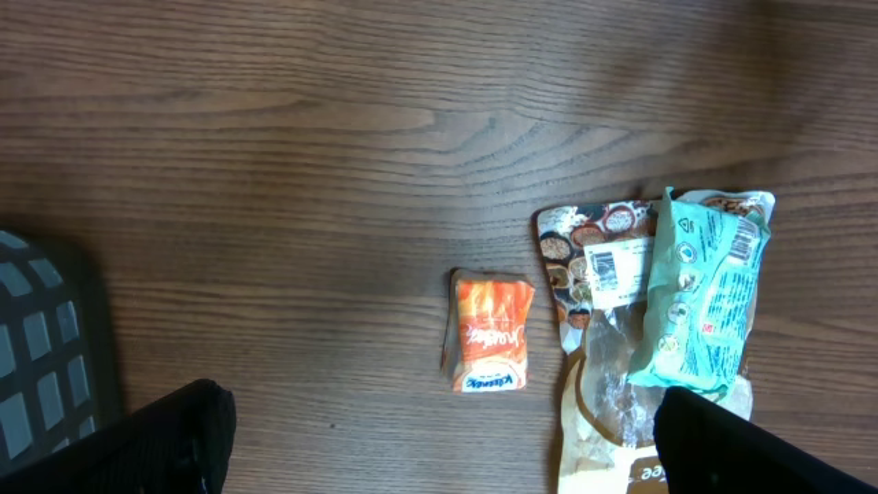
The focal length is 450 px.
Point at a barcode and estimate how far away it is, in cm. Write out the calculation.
Location: (745, 242)
Edges: (740, 262), (751, 222)
Size in pixels = √((751 - 740)² + (262 - 222)²) = 41 px
Actual size ≈ 2.6 cm
Depth = focal length × actual size / size in pixels = 450 × 2.6 / 41 = 28.5 cm
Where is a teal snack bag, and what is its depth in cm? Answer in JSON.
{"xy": [711, 238], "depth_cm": 26.2}
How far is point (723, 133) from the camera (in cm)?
29.9
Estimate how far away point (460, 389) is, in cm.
28.1
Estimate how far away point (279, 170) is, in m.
0.28
